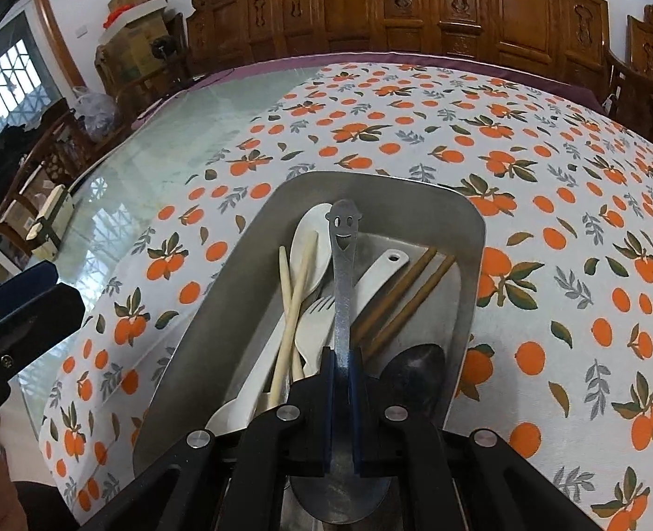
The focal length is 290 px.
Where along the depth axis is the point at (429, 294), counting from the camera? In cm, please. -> around 16.7 cm
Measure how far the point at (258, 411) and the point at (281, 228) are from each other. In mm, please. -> around 112 mm
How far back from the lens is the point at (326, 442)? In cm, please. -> around 6.8 cm
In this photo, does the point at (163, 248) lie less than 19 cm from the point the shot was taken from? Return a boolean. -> false
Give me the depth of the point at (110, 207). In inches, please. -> around 14.7 in
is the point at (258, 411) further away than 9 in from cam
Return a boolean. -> false
